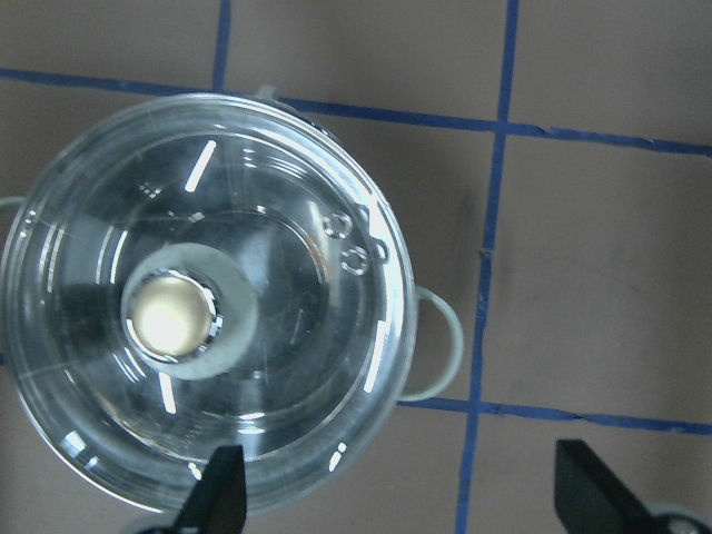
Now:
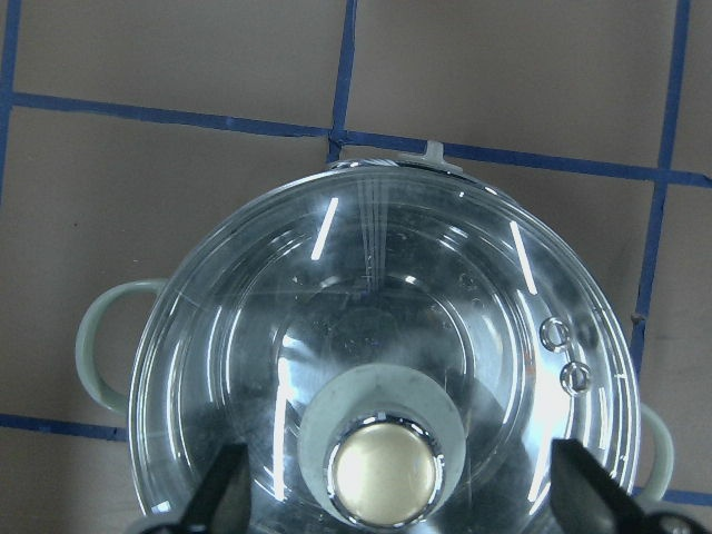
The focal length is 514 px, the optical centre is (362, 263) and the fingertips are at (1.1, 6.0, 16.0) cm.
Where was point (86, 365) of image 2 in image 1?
out of view
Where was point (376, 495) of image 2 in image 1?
[162, 329]
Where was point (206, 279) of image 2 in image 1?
[69, 192]
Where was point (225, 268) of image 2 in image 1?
[85, 184]
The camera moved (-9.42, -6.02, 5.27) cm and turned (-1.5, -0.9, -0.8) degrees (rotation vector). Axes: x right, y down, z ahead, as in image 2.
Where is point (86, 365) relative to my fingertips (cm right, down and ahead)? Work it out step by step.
Match in image 1: out of view, so can't triangulate
Depth by eye ≈ 25.8 cm
Right of the camera = (x - centre x) * depth / focal length = (86 - 362) * 25.8 / 514 = -13.9 cm
Down from the camera = (y - centre y) * depth / focal length = (365 - 263) * 25.8 / 514 = 5.1 cm
Offset = (right, down, depth) - fingertips = (-13.9, 5.1, 25.8) - (1.1, 6.0, 16.0) = (-15.0, -0.9, 9.8) cm
Would closing now pinch that exact spot? no
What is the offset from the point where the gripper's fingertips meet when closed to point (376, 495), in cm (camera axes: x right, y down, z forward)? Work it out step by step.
Match in image 1: (162, 329)
Lens distortion: small
Without the rotation = (162, 329) rotated by (1.5, 0.9, 0.8) degrees = (171, 312)
Parallax in x = 171 - 376 = -205 px
Pixels from centre = 171 - 362 = -191 px
Depth = (focal length * move right - pixels from centre * move ahead) / parallax = (514 * (-9.42) - (-191) * 5.27) / (-205) = (-4841.88 - (-1006.57)) / (-205) = -3835.31 / (-205) = 18.7 cm
Right of the camera = (x - centre x) * depth / focal length = (376 - 362) * 18.7 / 514 = 0.5 cm
Down from the camera = (y - centre y) * depth / focal length = (495 - 263) * 18.7 / 514 = 8.4 cm
Offset = (right, down, depth) - fingertips = (0.5, 8.4, 18.7) - (1.1, 6.0, 16.0) = (-0.6, 2.4, 2.7) cm
Would closing now pinch that exact spot? no
